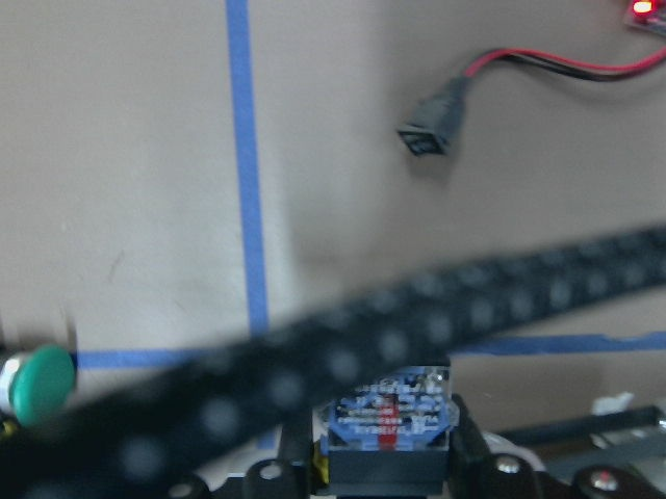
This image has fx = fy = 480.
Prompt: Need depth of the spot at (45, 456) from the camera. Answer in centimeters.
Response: 11 cm

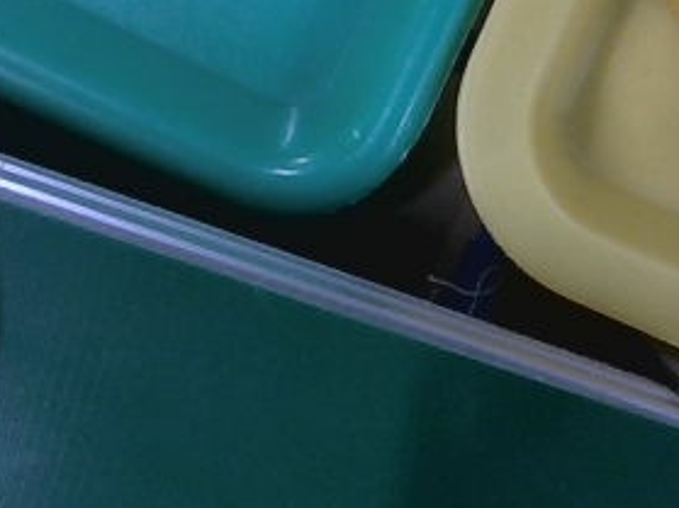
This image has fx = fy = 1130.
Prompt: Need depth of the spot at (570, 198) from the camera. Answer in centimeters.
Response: 22 cm

